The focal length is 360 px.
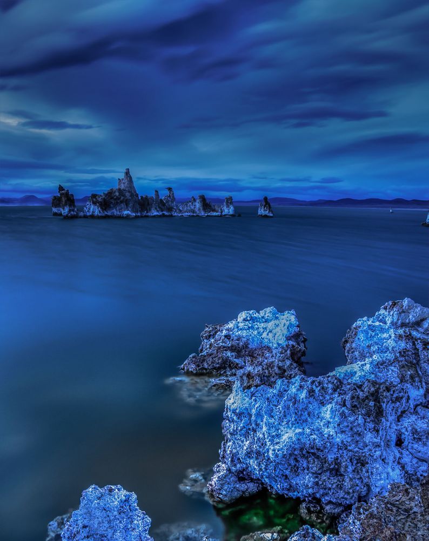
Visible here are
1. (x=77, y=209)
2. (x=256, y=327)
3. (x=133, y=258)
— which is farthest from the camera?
(x=77, y=209)

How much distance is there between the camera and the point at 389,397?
4078mm

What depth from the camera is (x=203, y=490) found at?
4281 millimetres

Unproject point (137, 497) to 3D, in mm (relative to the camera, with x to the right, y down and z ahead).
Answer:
(-894, 2638, 4199)

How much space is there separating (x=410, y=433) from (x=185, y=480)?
2.67 metres

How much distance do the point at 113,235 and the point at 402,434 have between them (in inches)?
1465

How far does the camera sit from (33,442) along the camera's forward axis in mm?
5281

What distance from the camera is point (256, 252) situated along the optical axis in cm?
2647

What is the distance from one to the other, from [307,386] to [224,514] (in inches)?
65.3

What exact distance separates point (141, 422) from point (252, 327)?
2.61 m

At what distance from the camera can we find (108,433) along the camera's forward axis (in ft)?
17.8

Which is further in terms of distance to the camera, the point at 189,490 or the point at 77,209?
the point at 77,209

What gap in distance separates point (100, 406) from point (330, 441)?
3.96 meters

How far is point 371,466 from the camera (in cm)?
372

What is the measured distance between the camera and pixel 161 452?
500 cm

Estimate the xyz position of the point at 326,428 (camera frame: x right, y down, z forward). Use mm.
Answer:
(1196, 1688, 3877)

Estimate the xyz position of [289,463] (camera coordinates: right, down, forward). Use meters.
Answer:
(0.81, 2.10, 3.93)

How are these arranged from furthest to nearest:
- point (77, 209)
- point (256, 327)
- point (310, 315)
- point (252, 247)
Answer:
point (77, 209) → point (252, 247) → point (310, 315) → point (256, 327)

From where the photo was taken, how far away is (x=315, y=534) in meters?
3.38

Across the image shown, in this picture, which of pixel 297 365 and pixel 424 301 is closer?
pixel 297 365

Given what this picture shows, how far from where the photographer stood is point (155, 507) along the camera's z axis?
4.11m

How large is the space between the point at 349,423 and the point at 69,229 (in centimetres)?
4475
